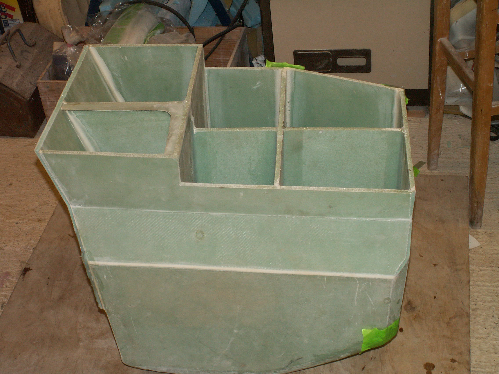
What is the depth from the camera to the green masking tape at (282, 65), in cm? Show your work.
Opposite edges: (265, 63), (304, 67)
Physical size across the line of sight: about 8.6 cm
Size in pixels = sqrt((304 - 265)^2 + (67 - 63)^2) = 39 px
Focal length: about 920 px
Depth = focal length * physical size / size in pixels = 920 * 8.6 / 39 = 202.9 cm
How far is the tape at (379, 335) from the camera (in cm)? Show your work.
Opposite edges: (360, 352), (398, 319)
Physical size across the line of sight: about 10.4 cm
Size in pixels = sqrt((398 - 360)^2 + (352 - 319)^2) = 50 px
Depth = focal length * physical size / size in pixels = 920 * 10.4 / 50 = 191.4 cm
